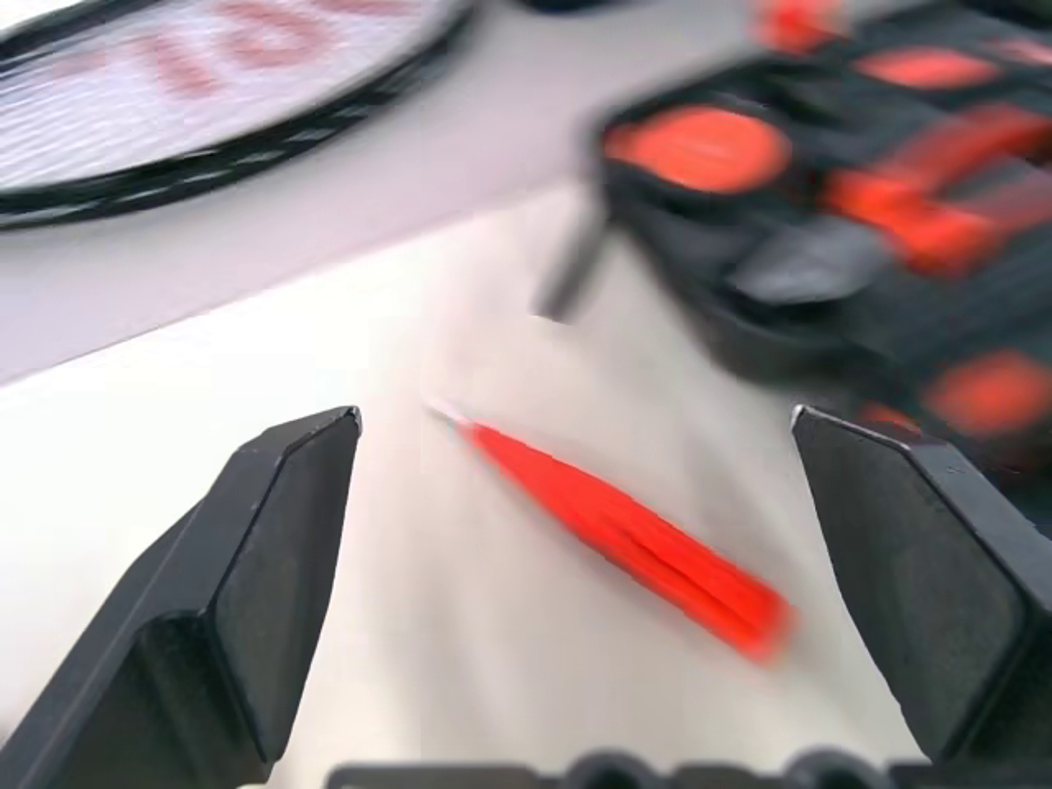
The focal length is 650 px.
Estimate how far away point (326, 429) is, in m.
0.088
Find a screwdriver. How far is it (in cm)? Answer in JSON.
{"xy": [735, 607], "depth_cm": 16.1}
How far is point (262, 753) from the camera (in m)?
0.068
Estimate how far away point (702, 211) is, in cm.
22.6
